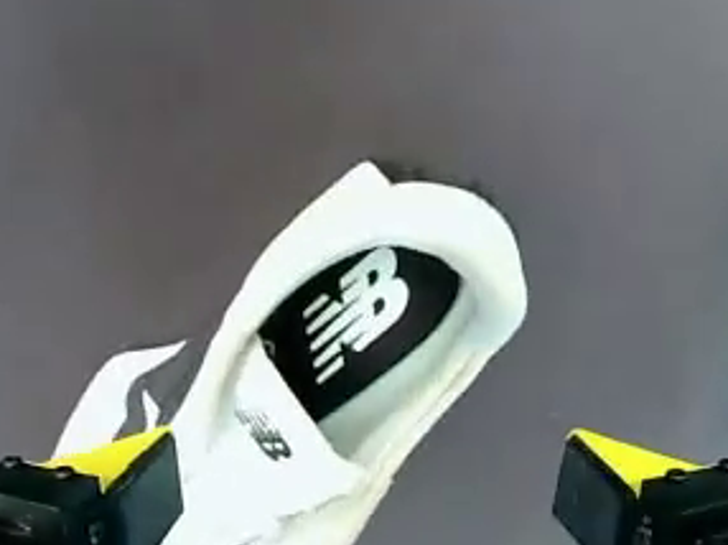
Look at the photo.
Query: Which one is closer to the lens, the point at (642, 375) or the point at (581, 515), in this image?
Result: The point at (581, 515)
Query: How far are the point at (642, 375) and the point at (408, 495) from each other? Use cm. Say it as you would aloud.
Result: Sixteen centimetres
Query: How far is the point at (703, 474) from where the picture was taken? Use cm. Say it as you would aloud.
Result: Seven centimetres
Query: How far from the camera would you say the point at (342, 487) is? Use cm. Say it as you would aloud.
Result: Sixteen centimetres
